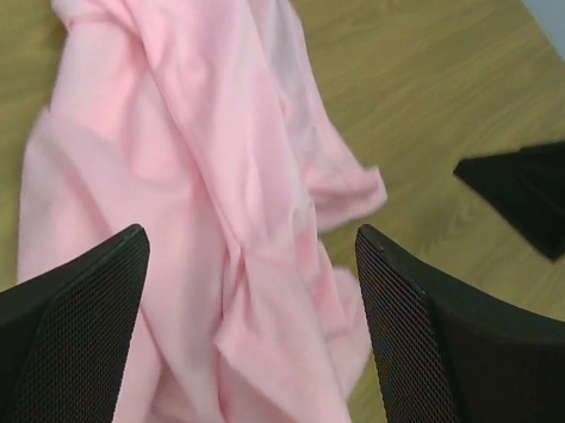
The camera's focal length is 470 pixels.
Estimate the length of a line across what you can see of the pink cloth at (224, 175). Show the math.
Actual size: about 25.8 cm
Opposite edges: (24, 168), (380, 181)
Size in pixels = sqrt((380 - 24)^2 + (181 - 168)^2) = 356 px
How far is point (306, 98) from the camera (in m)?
0.39
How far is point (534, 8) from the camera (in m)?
0.59
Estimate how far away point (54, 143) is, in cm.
27.7
